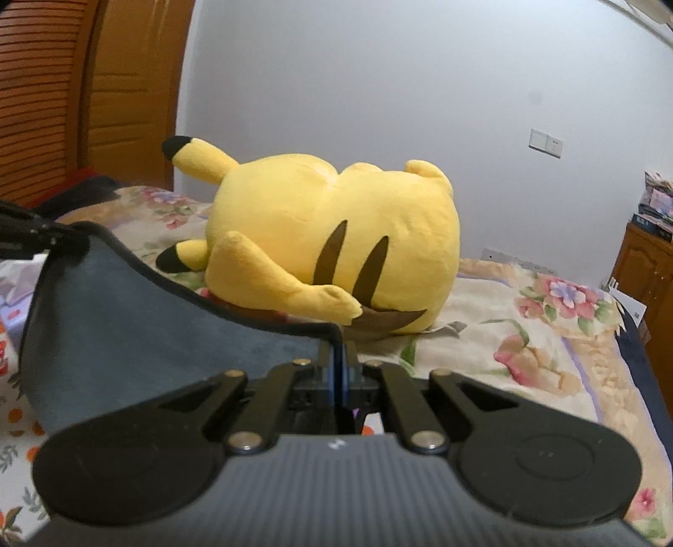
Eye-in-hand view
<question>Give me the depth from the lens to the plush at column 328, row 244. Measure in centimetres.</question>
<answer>40.4 cm</answer>
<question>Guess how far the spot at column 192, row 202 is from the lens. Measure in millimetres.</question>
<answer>822 mm</answer>
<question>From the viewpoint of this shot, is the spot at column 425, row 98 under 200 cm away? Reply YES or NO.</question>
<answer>YES</answer>
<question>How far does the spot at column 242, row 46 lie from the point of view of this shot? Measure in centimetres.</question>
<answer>130.9 cm</answer>
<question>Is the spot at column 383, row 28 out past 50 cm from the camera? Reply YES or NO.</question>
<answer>YES</answer>
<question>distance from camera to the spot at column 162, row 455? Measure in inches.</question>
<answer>1.8 in</answer>
